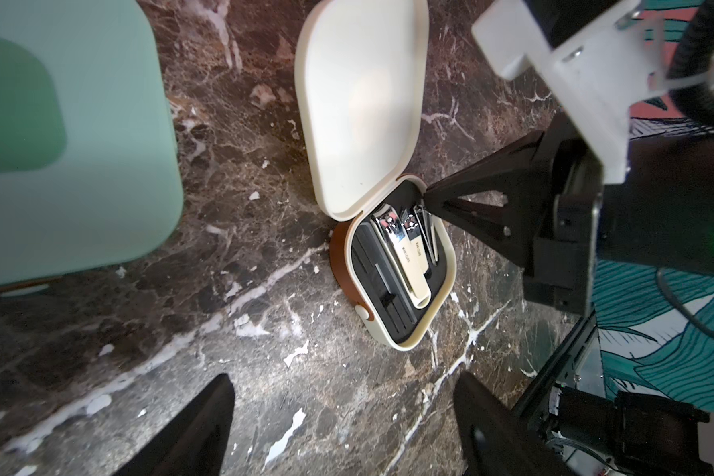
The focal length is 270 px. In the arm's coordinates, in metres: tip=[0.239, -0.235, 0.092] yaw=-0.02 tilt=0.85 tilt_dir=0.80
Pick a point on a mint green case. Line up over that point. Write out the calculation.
Mint green case: at (74, 193)
Going straight down, the gripper lands at: (259, 340)
Gap right in the image ≈ -0.079 m
Gap up in the image ≈ 0.062 m
Image right, in the arm's axes = (cos(yaw), sin(yaw)) = (cos(-0.02), sin(-0.02)) = (1.000, -0.020)
Image up, in the arm's axes = (-sin(yaw), cos(yaw)) = (0.020, 1.000)
Move = gap right × image right + gap up × image up = -0.079 × (1.000, -0.020) + 0.062 × (0.020, 1.000) = (-0.078, 0.064) m
Goal = tip + move = (0.239, -0.235) + (-0.078, 0.064) = (0.161, -0.171) m
Distance to move = √((-0.078)² + 0.064²) = 0.101 m
Lined up already (within 0.02 m)? 0.101 ≥ 0.02, so no
